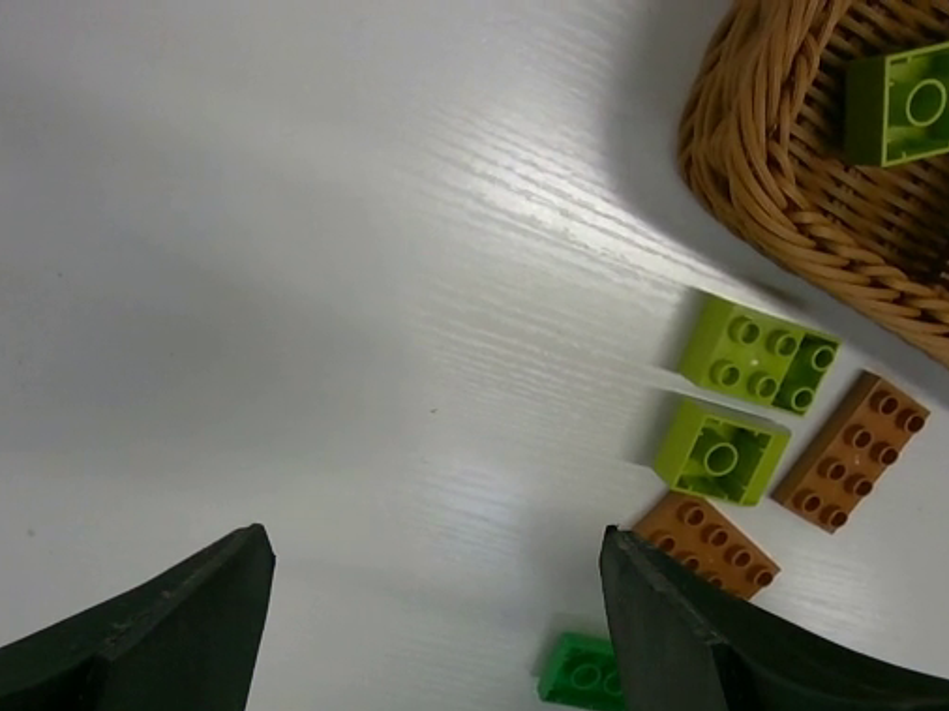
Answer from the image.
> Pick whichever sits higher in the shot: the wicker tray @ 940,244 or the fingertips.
The wicker tray @ 940,244
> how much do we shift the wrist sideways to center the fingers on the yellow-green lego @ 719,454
Right: 10 cm
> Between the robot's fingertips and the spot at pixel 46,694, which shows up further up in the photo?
The robot's fingertips
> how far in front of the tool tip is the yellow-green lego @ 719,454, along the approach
10 cm
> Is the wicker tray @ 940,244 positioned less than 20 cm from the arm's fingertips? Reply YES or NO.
NO
